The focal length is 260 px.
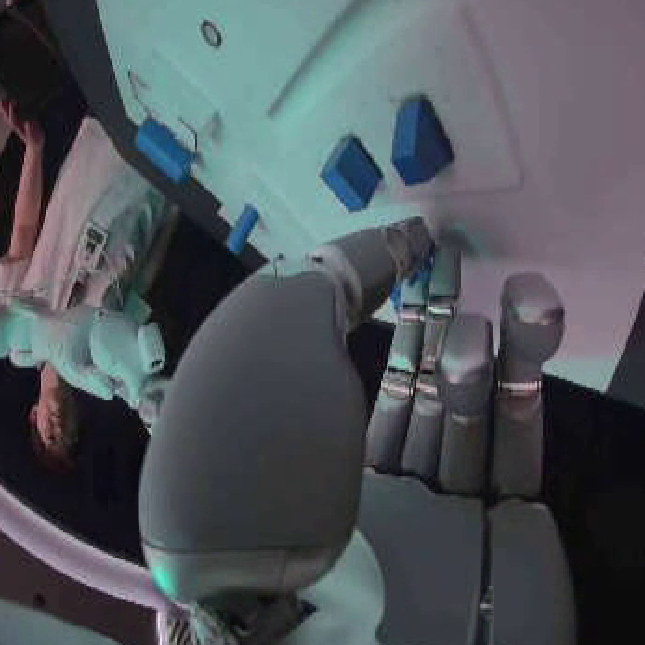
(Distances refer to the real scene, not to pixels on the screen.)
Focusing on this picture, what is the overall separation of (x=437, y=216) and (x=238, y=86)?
0.12m

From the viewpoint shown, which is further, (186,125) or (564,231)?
(186,125)

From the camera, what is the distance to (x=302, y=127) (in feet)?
0.38

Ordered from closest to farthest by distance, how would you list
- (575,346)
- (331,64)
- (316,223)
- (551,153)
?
1. (551,153)
2. (331,64)
3. (575,346)
4. (316,223)

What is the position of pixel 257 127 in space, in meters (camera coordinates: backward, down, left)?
(-0.134, -0.094, 0.041)

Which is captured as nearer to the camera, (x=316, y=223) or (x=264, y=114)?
(x=264, y=114)

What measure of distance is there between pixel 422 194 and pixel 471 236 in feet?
0.10

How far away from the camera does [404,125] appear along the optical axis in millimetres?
68

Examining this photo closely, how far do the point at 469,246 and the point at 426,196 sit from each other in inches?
1.37

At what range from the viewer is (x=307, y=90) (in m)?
0.09

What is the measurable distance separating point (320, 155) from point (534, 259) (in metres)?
0.12

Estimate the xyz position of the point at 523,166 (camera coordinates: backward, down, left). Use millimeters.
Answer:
(-64, -45, -69)

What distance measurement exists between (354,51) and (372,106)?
19 mm

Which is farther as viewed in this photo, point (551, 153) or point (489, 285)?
point (489, 285)

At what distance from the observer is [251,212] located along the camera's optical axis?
219mm

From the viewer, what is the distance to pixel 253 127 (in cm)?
13.6

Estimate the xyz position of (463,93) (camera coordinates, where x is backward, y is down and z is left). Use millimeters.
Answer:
(-57, -56, -41)

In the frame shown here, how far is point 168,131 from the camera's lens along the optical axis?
7.43 inches

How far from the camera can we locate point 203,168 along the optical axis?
238 millimetres

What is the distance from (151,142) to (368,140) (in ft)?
0.70

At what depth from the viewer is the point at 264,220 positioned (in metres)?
0.24

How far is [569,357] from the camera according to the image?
0.12 m

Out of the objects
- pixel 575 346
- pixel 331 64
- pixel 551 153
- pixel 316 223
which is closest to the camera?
pixel 551 153
